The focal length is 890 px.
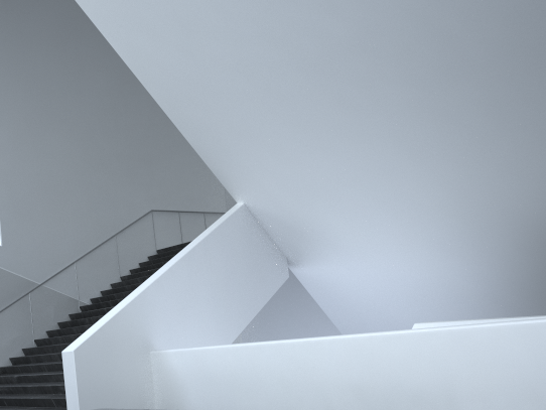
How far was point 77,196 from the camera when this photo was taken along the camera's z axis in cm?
2201

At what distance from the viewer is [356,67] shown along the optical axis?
11555 mm

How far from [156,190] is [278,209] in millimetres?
8204

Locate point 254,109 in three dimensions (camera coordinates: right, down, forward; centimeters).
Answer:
(-30, -150, 1406)

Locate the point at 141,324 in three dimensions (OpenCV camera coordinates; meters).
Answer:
(-2.08, 1.90, 13.98)

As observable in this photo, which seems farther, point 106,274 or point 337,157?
point 106,274

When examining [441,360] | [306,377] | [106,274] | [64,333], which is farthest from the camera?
[106,274]

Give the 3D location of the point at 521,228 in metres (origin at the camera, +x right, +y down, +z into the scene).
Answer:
(3.43, 0.32, 12.75)

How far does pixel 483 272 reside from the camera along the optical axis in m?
14.6

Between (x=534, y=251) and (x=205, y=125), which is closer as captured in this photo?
(x=534, y=251)

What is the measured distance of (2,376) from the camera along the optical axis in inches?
709

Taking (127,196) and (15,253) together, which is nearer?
(15,253)

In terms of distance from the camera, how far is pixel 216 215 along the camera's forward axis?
2651 cm

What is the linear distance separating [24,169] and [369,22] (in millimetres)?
12412

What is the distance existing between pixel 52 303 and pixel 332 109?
1070 cm

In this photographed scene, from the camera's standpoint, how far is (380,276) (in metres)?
17.1

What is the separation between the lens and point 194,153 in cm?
2620

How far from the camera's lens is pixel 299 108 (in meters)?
13.2

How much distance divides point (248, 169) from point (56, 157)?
24.1 ft

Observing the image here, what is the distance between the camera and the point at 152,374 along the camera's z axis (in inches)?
551

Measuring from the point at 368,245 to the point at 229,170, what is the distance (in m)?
2.92

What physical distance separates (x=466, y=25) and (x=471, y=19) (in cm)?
14

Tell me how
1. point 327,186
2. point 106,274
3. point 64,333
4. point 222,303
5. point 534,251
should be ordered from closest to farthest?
1. point 534,251
2. point 327,186
3. point 222,303
4. point 64,333
5. point 106,274
